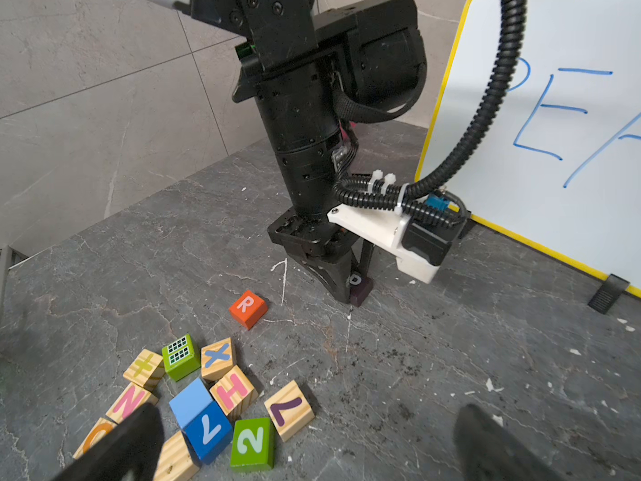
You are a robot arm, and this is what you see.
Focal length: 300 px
How far off is the plain wooden block @ [177, 467] from the fingertips in each gripper direction (inches)? Roughly is fine.
Answer:
Left 4 inches / down 6 inches / forward 3 inches.
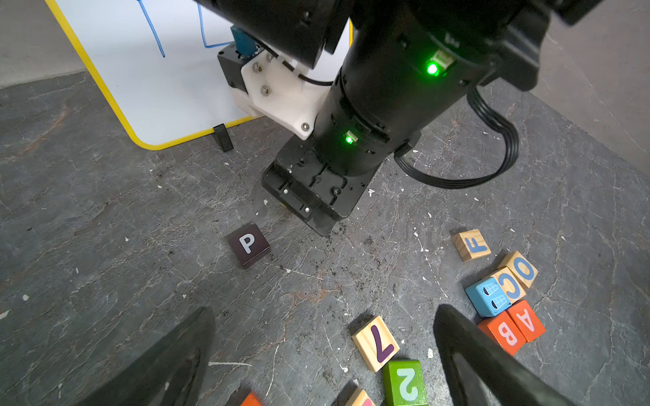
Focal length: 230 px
How far off is the whiteboard @ [150, 44] from the fingertips in each gripper direction (inches)? Roughly is fine.
Answer:
Left 6 inches / up 4 inches / forward 7 inches.
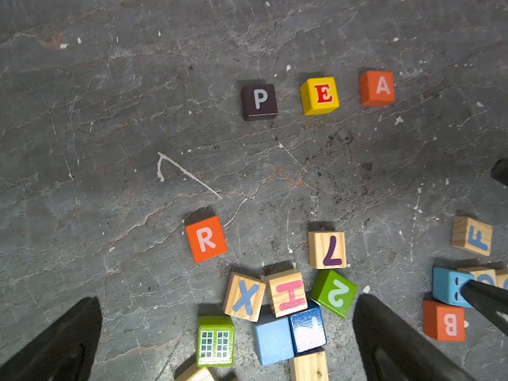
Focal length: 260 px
How far off is the plain wooden block @ [310, 379] from the fingertips in each gripper direction (inches)? Roughly is fine.
Answer:
Right 3 inches / down 6 inches / forward 2 inches.
